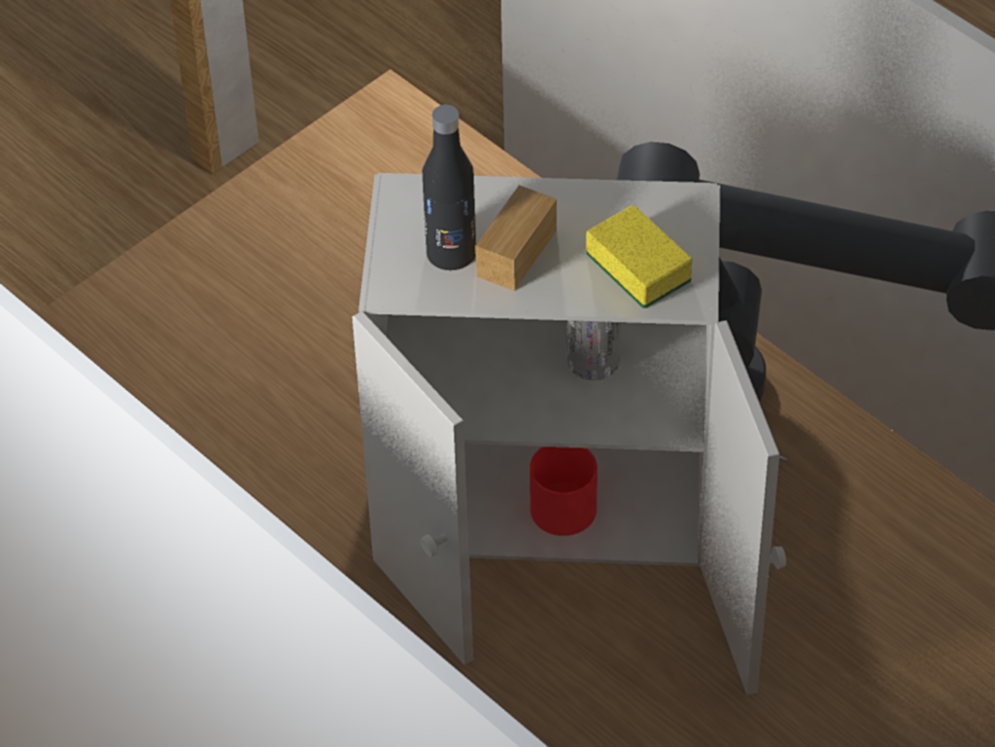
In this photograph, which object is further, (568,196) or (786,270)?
(786,270)

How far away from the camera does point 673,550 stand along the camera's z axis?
12.349 feet

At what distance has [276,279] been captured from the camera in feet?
13.400

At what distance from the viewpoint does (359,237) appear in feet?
13.557

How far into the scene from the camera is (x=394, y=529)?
3.640 m

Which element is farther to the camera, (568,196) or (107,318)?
(107,318)

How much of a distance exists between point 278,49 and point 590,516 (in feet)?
6.067

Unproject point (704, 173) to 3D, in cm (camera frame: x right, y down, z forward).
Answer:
(30.9, -29.7, 433.7)

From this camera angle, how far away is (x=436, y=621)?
12.038 ft

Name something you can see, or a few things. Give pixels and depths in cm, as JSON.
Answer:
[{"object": "bottle", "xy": [449, 195], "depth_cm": 334.1}, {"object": "mug", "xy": [563, 489], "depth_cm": 382.5}]

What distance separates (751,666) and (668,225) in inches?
21.90

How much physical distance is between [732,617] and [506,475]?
398 millimetres

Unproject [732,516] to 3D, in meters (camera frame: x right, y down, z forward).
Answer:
(0.282, 0.172, 3.502)

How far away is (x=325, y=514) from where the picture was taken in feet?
12.533

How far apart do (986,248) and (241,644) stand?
108.6cm

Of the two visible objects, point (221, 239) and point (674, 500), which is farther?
point (221, 239)

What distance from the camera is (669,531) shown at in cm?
378.3

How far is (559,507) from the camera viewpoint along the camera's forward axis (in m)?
3.735
